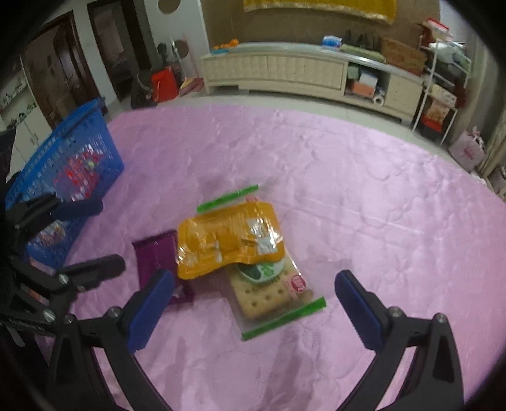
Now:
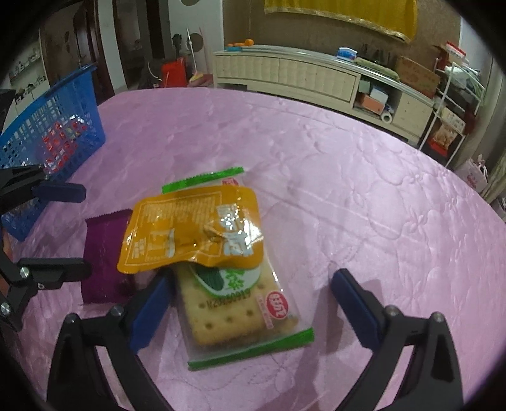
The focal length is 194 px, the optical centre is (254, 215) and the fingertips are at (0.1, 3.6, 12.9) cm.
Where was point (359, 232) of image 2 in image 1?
[353, 225]
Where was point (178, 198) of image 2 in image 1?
[214, 217]
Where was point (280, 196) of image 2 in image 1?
[289, 204]
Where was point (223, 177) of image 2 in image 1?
[245, 195]
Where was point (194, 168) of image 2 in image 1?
[218, 188]
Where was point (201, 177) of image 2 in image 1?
[227, 196]
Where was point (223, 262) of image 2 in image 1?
[258, 259]
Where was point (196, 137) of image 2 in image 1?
[212, 158]
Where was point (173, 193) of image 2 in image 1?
[208, 213]
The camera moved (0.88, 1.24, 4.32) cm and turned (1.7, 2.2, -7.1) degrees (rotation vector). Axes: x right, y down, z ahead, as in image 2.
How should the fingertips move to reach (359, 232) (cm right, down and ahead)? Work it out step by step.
Match in image 1: (353, 225)
Lens distortion: significant, but it mostly cancels in the depth
Corrected for the turn = (353, 225) rotated by (-1.7, -2.2, 7.1) degrees = (342, 242)
Disparity in x = 342 - 359 = -17 px
Pixels from centre = 342 - 254 = 88 px
Depth = (focal length * move right - pixels from centre * move ahead) / disparity = (194 * 0.88 - 88 * 4.32) / (-17) = (170.72 - 380.16) / (-17) = -209.44 / (-17) = 12.3 cm
Right of the camera: about 7.5 cm
Down from the camera: about 1.2 cm
Offset = (right, down, depth) - fingertips = (7.5, 1.2, 12.3) - (0.1, 3.6, 12.9) = (7.4, -2.4, -0.6) cm
Would closing now pinch that exact spot? no
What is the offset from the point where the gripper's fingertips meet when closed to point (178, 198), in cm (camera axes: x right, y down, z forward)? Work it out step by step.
Match in image 1: (214, 217)
Lens distortion: too large to triangulate
Estimated depth: about 11.5 cm
Right of the camera: about -4.7 cm
Down from the camera: about -1.1 cm
Offset = (right, down, depth) - fingertips = (-4.7, -1.1, 11.5) - (0.1, 3.6, 12.9) = (-4.8, -4.7, -1.4) cm
Would closing now pinch that exact spot? no
